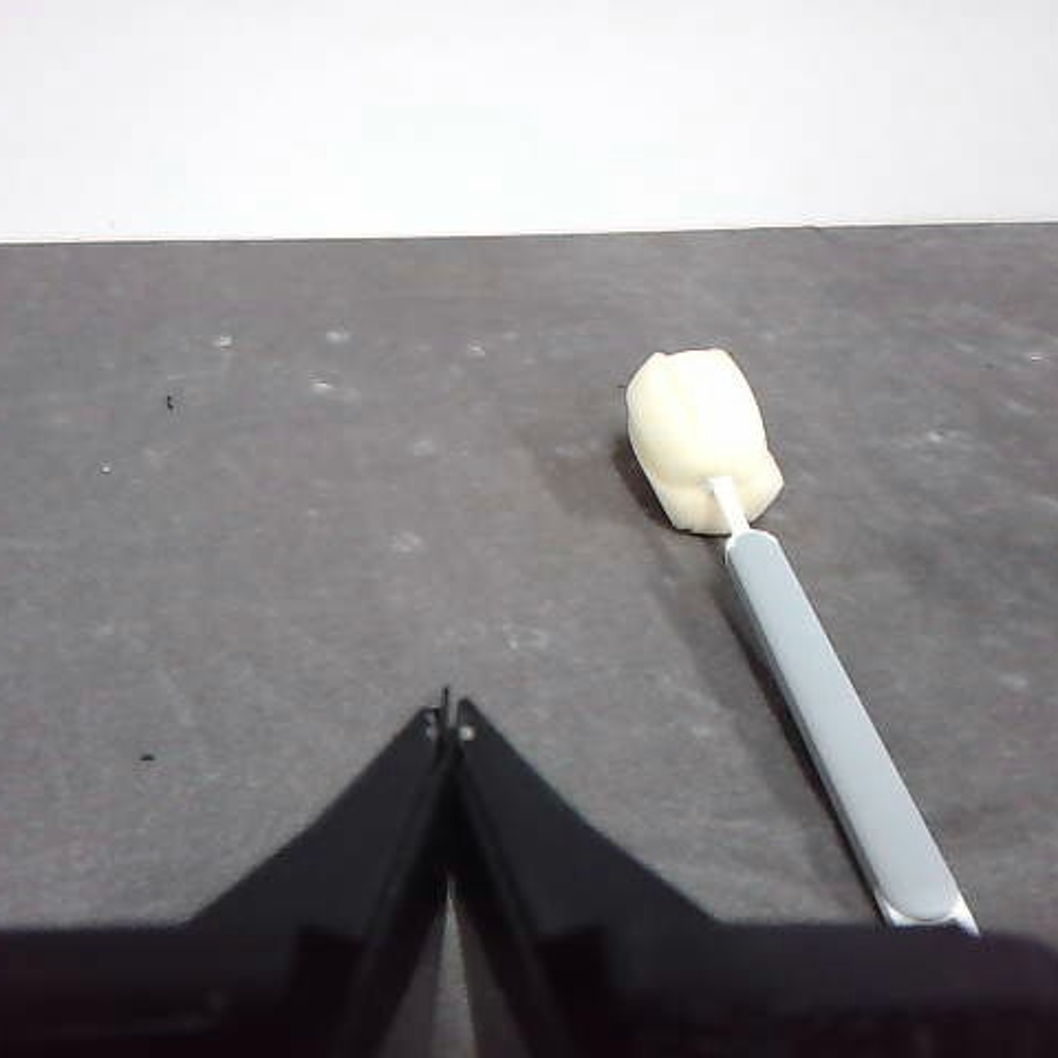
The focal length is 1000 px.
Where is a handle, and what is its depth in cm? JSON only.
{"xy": [913, 887], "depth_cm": 25.0}
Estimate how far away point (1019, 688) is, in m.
0.34
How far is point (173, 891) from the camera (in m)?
0.25
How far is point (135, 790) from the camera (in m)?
0.28
